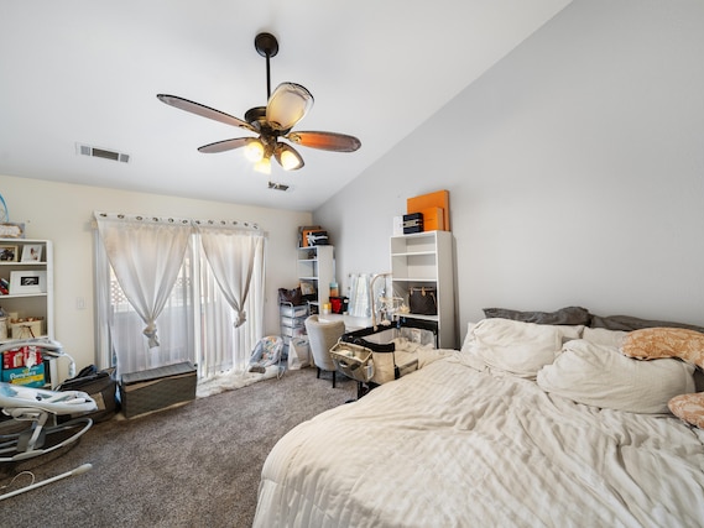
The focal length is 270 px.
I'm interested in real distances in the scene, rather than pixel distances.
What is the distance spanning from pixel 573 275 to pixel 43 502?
3.86 m

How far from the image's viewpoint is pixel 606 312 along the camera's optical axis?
6.41 feet

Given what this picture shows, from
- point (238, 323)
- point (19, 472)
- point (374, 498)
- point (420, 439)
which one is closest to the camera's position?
point (374, 498)

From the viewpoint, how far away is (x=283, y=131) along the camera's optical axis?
163cm

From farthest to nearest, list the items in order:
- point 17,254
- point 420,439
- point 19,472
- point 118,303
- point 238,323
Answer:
1. point 238,323
2. point 118,303
3. point 17,254
4. point 19,472
5. point 420,439

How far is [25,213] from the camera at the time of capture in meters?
2.67

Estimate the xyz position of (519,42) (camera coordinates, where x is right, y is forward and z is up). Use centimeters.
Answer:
(142, 226, 187)

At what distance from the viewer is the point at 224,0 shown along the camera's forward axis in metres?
1.57

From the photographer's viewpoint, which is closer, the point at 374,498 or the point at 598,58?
the point at 374,498

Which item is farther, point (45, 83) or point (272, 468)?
point (45, 83)

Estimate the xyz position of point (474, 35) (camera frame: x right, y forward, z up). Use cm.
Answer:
(95, 208, 177)

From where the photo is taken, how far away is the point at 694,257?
1632mm

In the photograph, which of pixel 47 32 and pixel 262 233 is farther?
pixel 262 233

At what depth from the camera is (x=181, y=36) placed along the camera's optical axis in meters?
1.73

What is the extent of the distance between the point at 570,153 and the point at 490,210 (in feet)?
2.29

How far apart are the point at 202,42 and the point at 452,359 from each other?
9.47ft

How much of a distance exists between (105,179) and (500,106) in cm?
402

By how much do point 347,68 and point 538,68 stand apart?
61.8 inches

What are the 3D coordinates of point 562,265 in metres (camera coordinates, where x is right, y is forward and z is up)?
(1.69, 2.13, -0.01)

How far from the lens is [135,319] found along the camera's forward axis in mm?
3143

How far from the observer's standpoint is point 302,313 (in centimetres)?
413

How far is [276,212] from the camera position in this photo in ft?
14.1

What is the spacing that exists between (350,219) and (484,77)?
2.21 metres
